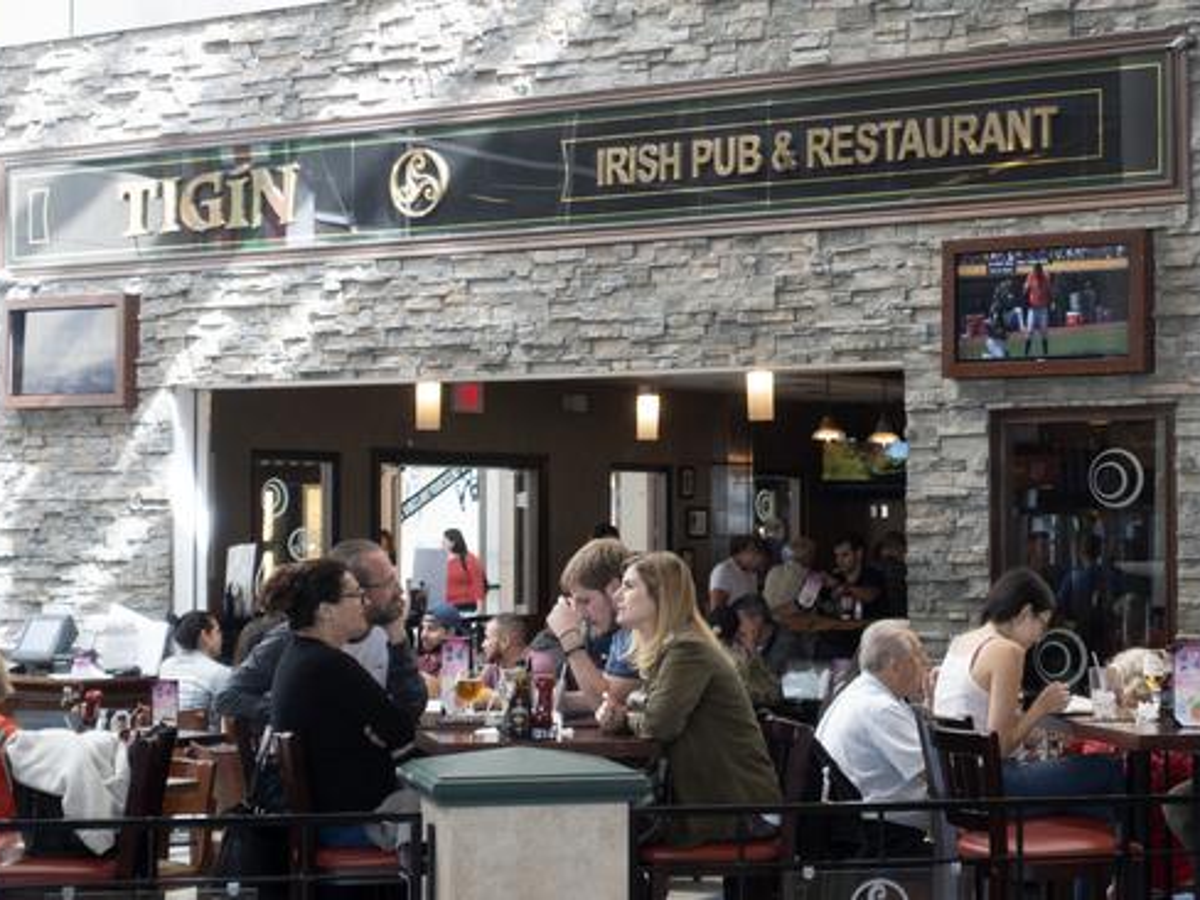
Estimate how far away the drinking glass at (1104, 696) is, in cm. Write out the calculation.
Edge pixels: (1098, 666), (1107, 720)
True size ≈ 20.4 cm
Apparent size = sqrt((1107 - 1098)^2 + (720 - 666)^2) = 55 px
Focal length ≈ 2440 px
Depth = focal length * true size / apparent size = 2440 * 20.4 / 55 = 905.0 cm
